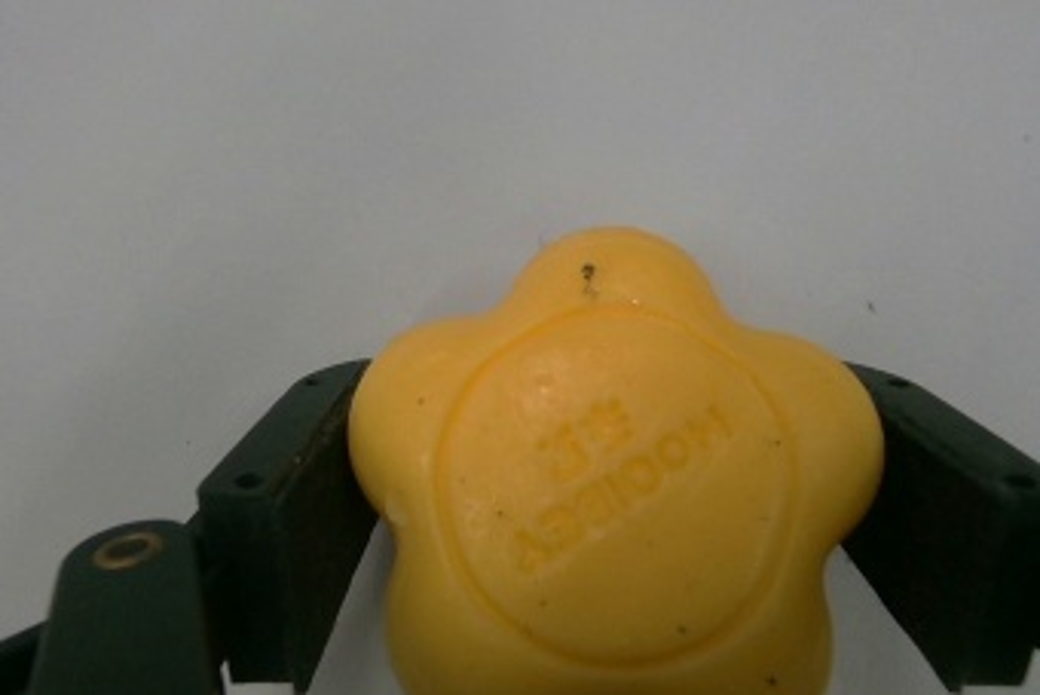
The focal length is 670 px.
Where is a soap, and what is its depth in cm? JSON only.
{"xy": [619, 448], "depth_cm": 6.2}
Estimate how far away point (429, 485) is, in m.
0.07
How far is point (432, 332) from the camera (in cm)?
7.6
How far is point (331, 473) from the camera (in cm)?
7.6
